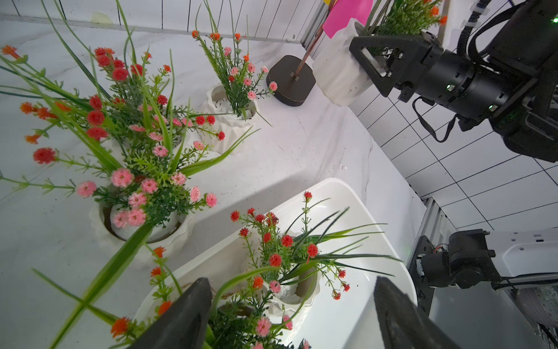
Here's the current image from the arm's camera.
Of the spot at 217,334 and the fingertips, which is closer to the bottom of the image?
the spot at 217,334
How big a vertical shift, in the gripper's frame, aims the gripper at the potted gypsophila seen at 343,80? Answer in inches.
2.9 up
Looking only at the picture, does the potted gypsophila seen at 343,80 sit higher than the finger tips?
yes
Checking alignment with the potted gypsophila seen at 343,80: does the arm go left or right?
right
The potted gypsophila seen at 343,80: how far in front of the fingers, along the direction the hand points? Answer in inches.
9.8
